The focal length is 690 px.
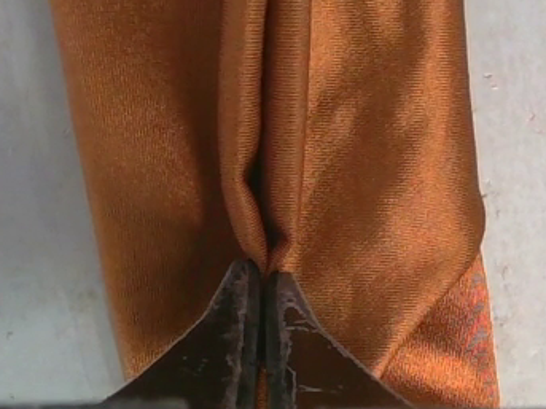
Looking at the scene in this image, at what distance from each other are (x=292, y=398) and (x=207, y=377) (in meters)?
0.01

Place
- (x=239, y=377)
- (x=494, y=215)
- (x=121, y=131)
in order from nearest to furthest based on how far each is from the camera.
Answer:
(x=239, y=377) < (x=121, y=131) < (x=494, y=215)

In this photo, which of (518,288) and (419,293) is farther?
(518,288)

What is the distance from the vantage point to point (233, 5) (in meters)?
0.14

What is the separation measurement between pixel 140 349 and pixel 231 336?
0.166 feet

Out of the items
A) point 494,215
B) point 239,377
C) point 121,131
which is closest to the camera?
point 239,377

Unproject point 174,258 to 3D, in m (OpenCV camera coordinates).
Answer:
(-0.021, 0.012, 0.146)

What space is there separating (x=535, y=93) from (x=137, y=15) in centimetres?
10.9

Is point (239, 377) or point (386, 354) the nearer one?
point (239, 377)

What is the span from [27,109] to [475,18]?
11.0cm

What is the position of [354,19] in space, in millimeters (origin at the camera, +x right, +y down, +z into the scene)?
(18, -41, 153)

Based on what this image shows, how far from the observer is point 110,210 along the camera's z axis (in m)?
0.14

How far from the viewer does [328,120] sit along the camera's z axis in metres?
0.15

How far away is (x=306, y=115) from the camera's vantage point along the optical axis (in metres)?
0.15

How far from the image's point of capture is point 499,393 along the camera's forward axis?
7.50 inches

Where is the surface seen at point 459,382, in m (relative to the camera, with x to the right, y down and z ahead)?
(0.048, 0.046, 0.177)

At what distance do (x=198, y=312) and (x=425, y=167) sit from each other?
63mm

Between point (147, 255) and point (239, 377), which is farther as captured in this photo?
point (147, 255)

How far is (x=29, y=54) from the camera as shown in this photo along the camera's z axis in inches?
5.34

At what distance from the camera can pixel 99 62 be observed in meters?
0.14

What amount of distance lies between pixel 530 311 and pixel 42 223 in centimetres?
13.5

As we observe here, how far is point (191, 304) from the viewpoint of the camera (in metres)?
0.15

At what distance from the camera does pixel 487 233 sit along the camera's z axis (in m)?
0.18
